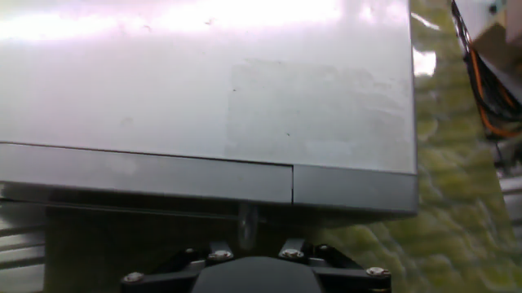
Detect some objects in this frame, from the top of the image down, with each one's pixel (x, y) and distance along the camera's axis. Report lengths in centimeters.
- silver metal box: [294, 102], 24.0 cm
- black and orange cable: [497, 131], 52.4 cm

